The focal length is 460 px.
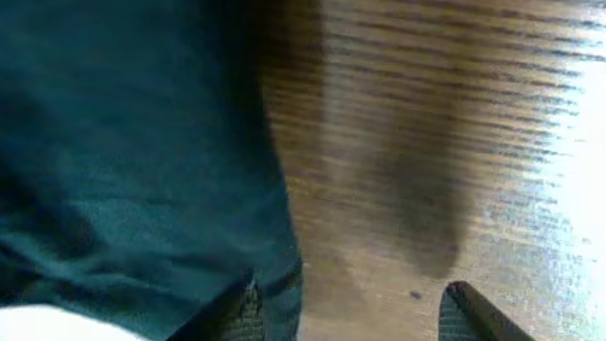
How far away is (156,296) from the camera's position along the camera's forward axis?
128 millimetres

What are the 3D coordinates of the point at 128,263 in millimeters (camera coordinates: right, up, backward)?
(-42, -22, -119)

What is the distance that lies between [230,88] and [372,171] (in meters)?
0.03

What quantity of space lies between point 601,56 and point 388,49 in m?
0.03

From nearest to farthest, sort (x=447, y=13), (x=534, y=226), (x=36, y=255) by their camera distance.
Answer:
(x=447, y=13)
(x=534, y=226)
(x=36, y=255)

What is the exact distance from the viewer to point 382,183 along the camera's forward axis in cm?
8.7

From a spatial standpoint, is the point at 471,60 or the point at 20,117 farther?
the point at 20,117

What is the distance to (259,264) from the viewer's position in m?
0.11

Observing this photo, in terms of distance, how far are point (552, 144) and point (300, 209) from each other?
52 mm

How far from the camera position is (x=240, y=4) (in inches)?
2.63

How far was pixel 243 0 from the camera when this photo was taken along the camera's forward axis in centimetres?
6.7

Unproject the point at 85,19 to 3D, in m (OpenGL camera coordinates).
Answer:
(-0.032, 0.023, -0.070)

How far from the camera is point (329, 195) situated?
94 mm

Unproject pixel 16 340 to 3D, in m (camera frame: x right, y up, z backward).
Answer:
(-0.138, -0.082, -0.245)

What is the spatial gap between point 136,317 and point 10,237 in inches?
1.49

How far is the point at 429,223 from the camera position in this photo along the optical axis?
3.55 inches

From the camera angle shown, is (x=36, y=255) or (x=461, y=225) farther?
(x=36, y=255)

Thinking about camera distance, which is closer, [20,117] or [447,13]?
[447,13]

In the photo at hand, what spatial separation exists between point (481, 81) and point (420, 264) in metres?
0.05

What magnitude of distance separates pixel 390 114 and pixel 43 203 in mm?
84

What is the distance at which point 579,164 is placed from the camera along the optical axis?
69mm

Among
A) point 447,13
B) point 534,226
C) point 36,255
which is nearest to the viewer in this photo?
point 447,13

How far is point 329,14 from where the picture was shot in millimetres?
65
